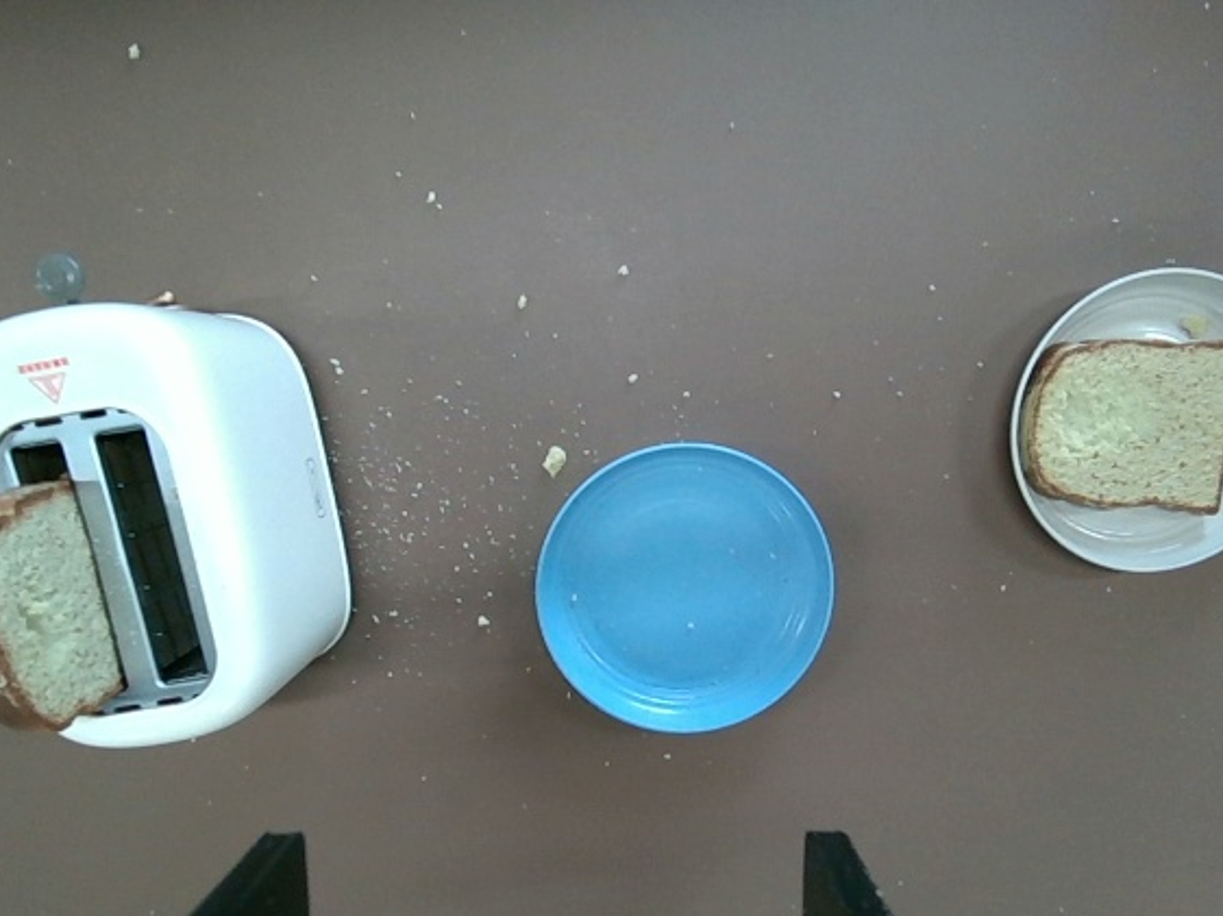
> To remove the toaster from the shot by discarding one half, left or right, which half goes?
Left
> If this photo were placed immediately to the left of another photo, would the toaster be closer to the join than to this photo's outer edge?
No
